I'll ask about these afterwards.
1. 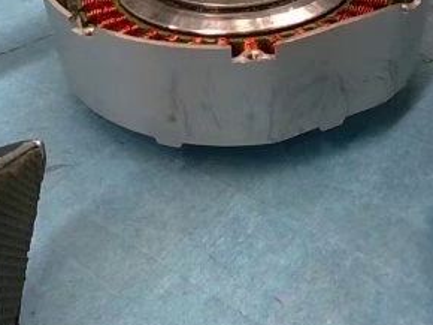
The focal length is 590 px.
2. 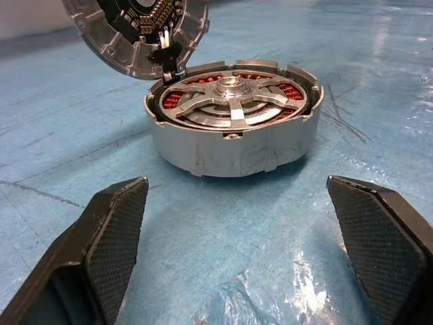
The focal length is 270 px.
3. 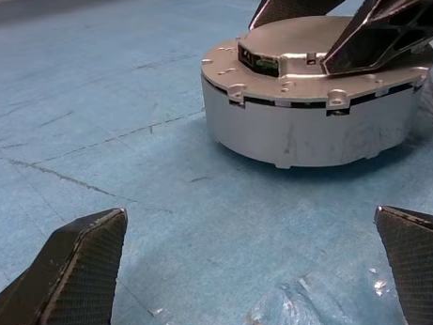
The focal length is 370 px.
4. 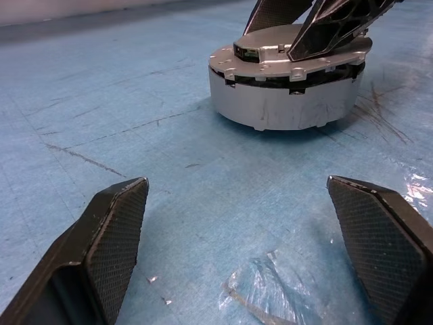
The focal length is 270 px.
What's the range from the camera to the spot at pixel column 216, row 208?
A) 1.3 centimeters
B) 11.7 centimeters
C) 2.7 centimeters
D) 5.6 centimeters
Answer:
B)
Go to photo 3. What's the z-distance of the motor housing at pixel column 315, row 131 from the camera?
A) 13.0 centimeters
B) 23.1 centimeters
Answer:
A)
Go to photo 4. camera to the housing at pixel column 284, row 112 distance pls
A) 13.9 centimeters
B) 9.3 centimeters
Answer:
A)
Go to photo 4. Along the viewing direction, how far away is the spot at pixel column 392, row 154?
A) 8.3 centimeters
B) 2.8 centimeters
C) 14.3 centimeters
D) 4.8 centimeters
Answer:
C)
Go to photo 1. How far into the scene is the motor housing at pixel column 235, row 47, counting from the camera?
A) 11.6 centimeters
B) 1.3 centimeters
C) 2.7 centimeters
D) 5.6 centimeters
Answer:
A)
